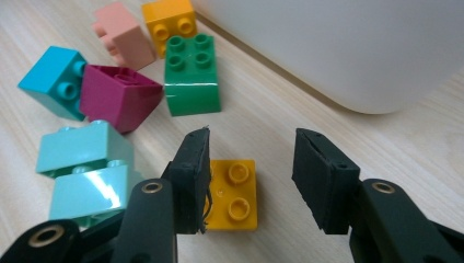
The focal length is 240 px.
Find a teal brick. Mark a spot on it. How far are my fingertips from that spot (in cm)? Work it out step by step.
Where the fingertips would meet: pixel (250, 145), depth ≈ 11.2 cm
Teal brick: pixel (50, 83), depth ≈ 12.7 cm
Forward = object depth − fingertip depth = 12.7 − 11.2 = 1.5 cm
Right of the fingertips ≈ -10.6 cm
Down from the fingertips ≈ -3.2 cm
Distance = √(forward² + right² + down²) = √(1.5² + (-10.6)² + (-3.2)²) = 11.2 cm
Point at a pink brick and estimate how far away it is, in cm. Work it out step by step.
Position in the image: (116, 26)
Opposite edges: (106, 47), (140, 26)
Size in the image = √((140 − 106)² + (47 − 26)²) = 40 px
Real size ≈ 2.5 cm
Depth = focal length × real size ÷ size in the image = 240 × 2.5 ÷ 40 = 15.0 cm
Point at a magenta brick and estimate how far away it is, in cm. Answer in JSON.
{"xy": [122, 95], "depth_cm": 12.5}
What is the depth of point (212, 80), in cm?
13.8
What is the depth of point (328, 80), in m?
0.127
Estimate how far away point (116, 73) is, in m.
0.150
